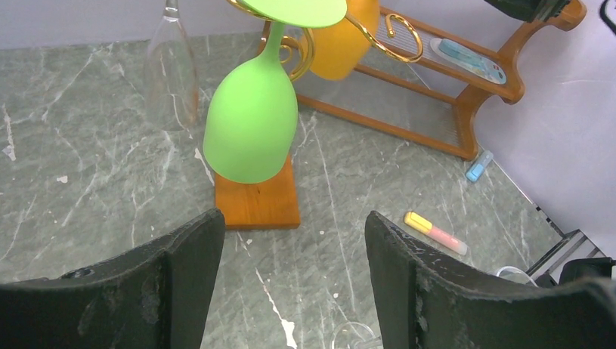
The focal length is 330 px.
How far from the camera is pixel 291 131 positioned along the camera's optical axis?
0.953 feet

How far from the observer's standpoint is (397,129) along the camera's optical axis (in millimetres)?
663

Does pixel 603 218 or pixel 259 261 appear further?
pixel 603 218

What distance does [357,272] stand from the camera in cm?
48.0

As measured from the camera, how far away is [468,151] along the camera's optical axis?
0.694 meters

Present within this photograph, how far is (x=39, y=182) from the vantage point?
0.415 m

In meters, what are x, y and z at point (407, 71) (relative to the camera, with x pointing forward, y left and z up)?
(0.832, -0.255, 0.263)

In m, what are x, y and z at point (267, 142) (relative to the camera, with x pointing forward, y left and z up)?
(0.272, 0.034, 0.027)

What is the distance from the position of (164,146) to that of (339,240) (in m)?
0.305

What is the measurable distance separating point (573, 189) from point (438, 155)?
0.943ft

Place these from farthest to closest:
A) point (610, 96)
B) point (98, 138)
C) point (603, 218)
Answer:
point (603, 218)
point (610, 96)
point (98, 138)

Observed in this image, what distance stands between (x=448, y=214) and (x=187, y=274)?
1.906 feet

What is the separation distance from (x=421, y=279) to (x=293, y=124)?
0.225 meters

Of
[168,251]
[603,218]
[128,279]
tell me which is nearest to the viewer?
[128,279]

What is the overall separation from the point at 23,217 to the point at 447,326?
49.3 cm

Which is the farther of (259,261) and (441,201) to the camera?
(441,201)

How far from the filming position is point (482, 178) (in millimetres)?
687

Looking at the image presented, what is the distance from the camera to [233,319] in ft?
1.298

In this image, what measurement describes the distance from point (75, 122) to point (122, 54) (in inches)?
6.77

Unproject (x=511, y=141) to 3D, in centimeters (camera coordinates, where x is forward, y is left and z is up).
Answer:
(74.3, -46.6, 7.5)

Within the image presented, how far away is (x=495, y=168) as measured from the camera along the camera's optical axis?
71.9 centimetres

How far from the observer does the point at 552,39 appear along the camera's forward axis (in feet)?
2.053

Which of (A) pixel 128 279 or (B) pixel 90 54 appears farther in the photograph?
(B) pixel 90 54
